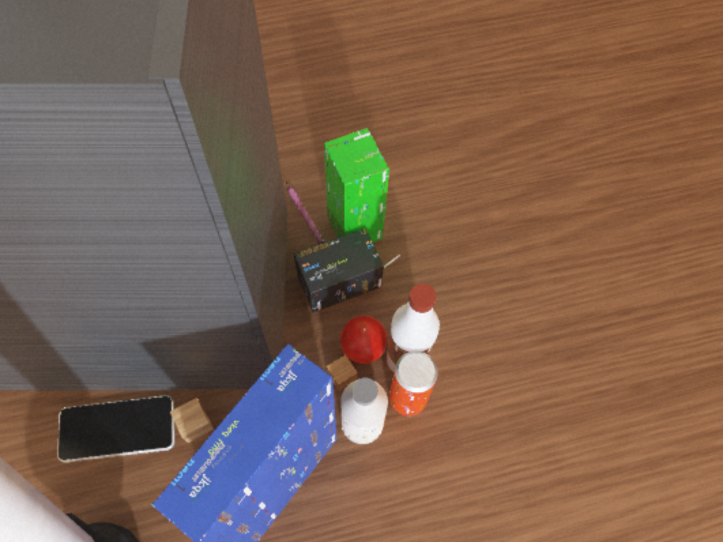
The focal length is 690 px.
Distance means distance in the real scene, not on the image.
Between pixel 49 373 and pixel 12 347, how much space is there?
0.106 metres

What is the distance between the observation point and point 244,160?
0.634 metres

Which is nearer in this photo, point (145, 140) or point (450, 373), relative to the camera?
point (145, 140)

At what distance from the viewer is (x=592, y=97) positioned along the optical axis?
1201mm

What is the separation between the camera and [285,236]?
1050 mm

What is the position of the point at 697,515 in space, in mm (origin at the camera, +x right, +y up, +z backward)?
(445, -324, -914)

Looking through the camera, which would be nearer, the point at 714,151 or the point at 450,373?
the point at 450,373

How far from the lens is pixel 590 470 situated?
3.070 feet

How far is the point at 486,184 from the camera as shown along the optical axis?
3.686 feet

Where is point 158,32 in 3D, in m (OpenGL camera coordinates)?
(-0.117, 0.138, -0.402)

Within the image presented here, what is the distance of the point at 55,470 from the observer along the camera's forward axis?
3.022 ft

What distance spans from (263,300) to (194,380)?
0.226 metres

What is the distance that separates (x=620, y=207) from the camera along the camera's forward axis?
3.642ft

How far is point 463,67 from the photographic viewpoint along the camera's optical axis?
1.224 meters

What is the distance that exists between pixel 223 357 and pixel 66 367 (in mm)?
210

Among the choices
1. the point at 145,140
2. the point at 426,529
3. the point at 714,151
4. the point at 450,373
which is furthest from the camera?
the point at 714,151

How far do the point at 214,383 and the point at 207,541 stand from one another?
0.335m
